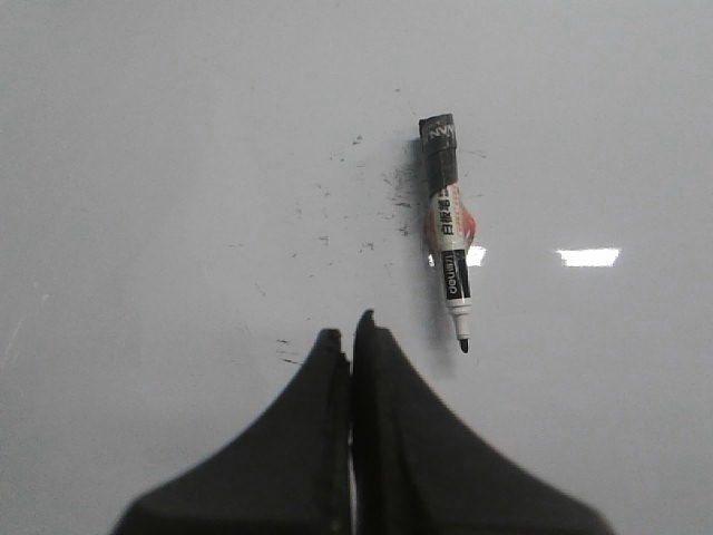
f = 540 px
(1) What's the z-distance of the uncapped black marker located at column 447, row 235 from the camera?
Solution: 31.8 cm
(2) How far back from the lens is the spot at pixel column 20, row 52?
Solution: 39.8 cm
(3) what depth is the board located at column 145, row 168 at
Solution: 38.1 cm
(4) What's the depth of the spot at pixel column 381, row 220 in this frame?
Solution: 35.8 cm
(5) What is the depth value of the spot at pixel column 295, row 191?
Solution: 36.8 cm
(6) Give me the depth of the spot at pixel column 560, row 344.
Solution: 33.8 cm
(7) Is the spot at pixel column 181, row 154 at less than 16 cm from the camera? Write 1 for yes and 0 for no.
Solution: 0
